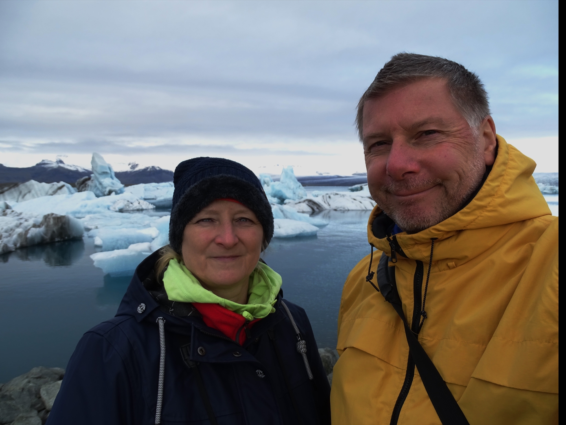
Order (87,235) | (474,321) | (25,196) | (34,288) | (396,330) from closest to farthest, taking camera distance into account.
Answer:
(474,321), (396,330), (34,288), (87,235), (25,196)

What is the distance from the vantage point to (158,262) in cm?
144

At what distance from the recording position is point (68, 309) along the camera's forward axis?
7107 mm

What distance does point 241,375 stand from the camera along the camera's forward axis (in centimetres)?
127

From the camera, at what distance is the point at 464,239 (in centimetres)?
109

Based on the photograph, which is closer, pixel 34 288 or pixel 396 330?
pixel 396 330

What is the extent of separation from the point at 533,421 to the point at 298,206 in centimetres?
2244

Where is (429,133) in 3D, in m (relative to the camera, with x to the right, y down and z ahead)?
(0.48, -0.26, 1.19)

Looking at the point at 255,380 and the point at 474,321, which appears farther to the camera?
the point at 255,380

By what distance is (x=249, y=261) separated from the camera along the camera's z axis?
146 cm

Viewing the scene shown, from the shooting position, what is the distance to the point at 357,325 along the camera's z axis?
1.35m

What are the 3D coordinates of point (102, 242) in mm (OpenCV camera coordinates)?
(-5656, 928, 11180)

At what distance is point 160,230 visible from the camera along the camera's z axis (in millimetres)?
11413

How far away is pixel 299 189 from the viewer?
25.6m

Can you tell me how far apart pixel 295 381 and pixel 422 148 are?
1.01 metres

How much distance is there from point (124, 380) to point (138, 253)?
8.44 m

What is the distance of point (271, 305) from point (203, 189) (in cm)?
53

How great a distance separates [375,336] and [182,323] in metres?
0.66

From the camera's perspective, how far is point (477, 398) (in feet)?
3.10

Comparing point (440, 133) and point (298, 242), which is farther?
point (298, 242)

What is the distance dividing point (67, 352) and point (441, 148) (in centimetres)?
640

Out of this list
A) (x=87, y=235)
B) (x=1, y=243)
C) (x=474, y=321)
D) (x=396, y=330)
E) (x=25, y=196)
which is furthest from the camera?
(x=25, y=196)

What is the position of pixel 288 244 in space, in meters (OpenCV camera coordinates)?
(0.18, 1.13, 12.76)
